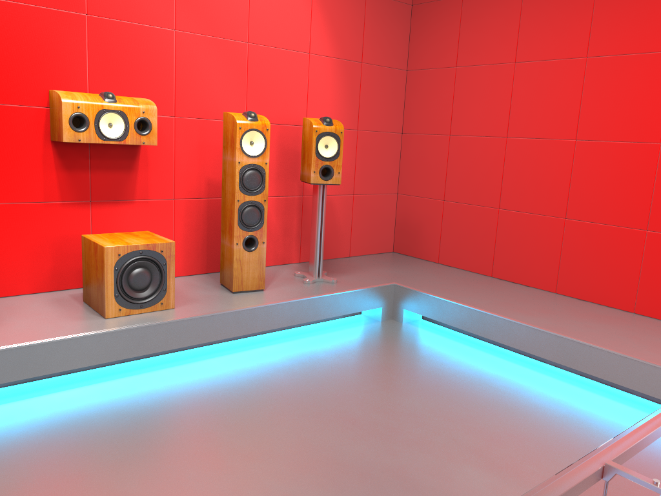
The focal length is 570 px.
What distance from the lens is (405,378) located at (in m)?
2.91

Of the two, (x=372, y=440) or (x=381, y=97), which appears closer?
(x=372, y=440)

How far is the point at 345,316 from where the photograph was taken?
3.86 m

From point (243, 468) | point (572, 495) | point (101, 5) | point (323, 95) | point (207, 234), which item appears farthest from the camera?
point (323, 95)

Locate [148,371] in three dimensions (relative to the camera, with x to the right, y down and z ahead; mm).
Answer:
(-895, 606, 2821)

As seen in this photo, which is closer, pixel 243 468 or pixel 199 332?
pixel 243 468

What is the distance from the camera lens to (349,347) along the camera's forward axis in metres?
3.29

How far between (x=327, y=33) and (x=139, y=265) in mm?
2221

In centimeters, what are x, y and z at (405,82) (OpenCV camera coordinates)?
(61, -135, 465)

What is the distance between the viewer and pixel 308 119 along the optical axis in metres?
3.59

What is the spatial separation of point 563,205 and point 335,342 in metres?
1.73

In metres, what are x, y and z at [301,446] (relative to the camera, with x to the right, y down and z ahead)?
(-0.11, 0.77, 2.21)

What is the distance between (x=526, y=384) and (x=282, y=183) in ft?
6.90

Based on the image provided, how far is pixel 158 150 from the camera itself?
3436mm

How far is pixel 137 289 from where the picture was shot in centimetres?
287

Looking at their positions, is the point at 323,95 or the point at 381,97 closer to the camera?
the point at 323,95

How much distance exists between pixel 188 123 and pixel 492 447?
251cm

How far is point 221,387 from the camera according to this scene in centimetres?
269

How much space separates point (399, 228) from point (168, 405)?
282cm

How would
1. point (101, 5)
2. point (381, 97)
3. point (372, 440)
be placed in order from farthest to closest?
1. point (381, 97)
2. point (101, 5)
3. point (372, 440)

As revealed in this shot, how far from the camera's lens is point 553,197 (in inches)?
148

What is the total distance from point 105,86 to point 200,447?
2.08 meters

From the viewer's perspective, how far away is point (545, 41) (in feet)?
12.2
